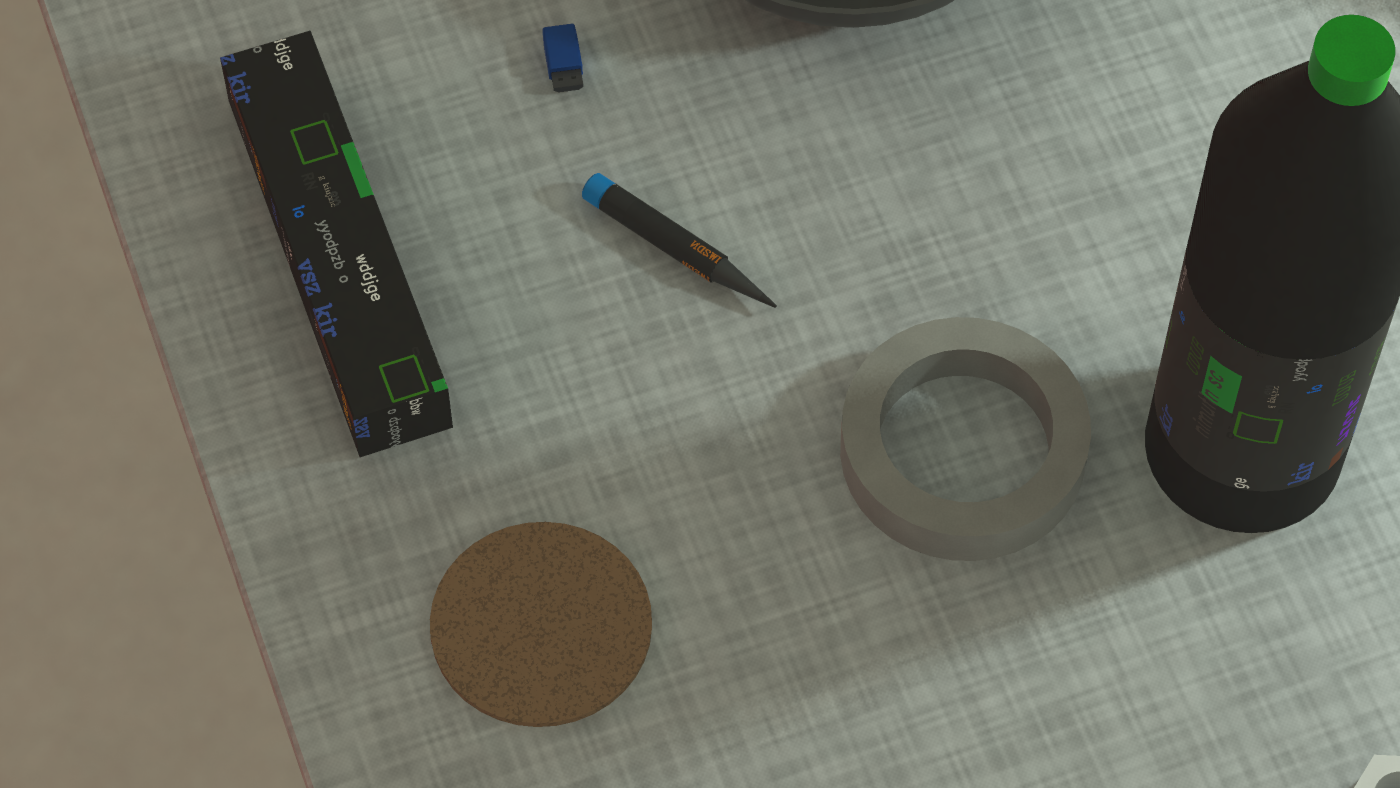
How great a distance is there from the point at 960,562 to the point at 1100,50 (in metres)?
0.279

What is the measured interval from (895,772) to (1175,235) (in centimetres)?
29.8

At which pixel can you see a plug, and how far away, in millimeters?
(563, 57), 1708 millimeters

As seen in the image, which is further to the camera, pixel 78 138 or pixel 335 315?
pixel 78 138

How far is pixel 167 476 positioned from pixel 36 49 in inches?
15.27

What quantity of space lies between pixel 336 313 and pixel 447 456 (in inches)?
3.14

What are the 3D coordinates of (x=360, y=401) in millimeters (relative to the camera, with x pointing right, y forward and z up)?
(-147, 1588, -3)

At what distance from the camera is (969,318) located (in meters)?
1.624

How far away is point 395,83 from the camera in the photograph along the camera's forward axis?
5.621 feet

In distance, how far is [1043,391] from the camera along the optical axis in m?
1.607

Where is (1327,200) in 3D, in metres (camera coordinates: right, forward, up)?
(0.237, 1.382, 0.073)

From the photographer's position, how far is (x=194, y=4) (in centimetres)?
173.5

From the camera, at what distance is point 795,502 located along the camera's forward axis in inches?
63.27

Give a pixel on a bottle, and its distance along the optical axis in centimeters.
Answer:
(1283, 288), 142.0 centimeters

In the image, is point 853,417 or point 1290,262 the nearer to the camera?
point 1290,262

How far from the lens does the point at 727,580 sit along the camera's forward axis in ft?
5.212

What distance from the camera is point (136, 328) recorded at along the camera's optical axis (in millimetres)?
2670

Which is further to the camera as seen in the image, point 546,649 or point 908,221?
point 908,221

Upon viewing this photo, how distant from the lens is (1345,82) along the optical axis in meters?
1.343
